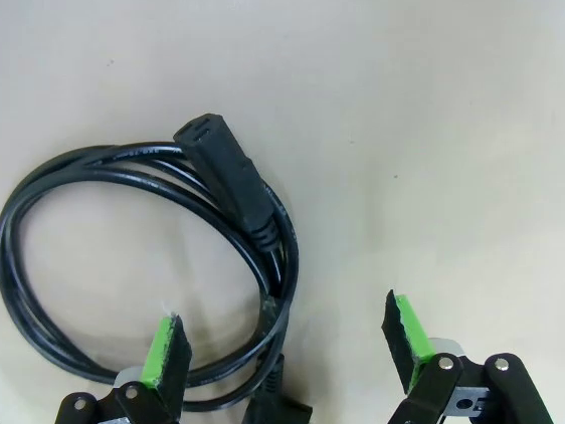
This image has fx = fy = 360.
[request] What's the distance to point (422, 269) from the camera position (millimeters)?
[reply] The depth is 175 millimeters.
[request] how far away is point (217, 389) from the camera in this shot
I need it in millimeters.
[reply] That's 196 millimeters.
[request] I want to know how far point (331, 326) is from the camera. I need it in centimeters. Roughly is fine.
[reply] It's about 18 centimeters away.
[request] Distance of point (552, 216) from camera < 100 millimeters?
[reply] No.
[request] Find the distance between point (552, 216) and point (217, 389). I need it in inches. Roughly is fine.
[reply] 9 inches or so.
